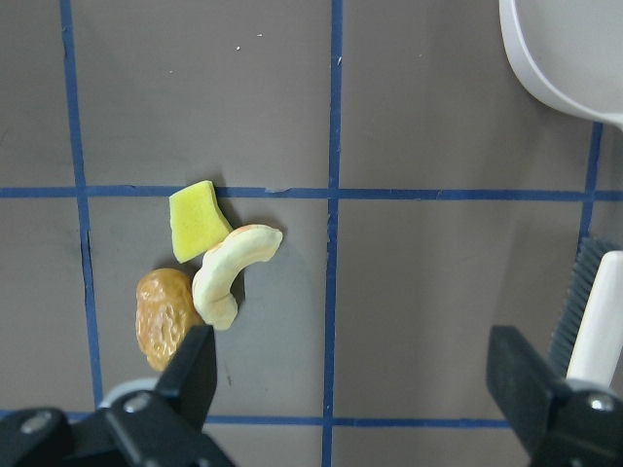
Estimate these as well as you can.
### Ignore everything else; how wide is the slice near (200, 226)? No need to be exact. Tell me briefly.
49 millimeters, roughly.

